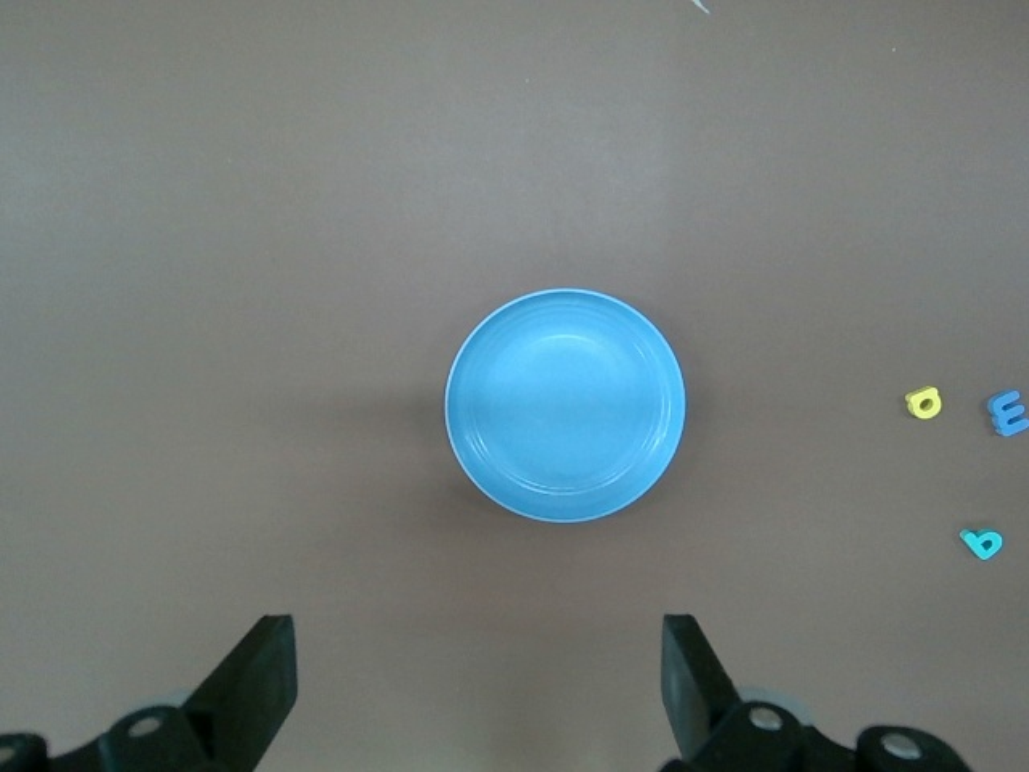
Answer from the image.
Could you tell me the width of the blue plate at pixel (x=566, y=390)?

roughly 196 millimeters

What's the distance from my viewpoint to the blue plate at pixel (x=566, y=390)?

roughly 526 millimeters

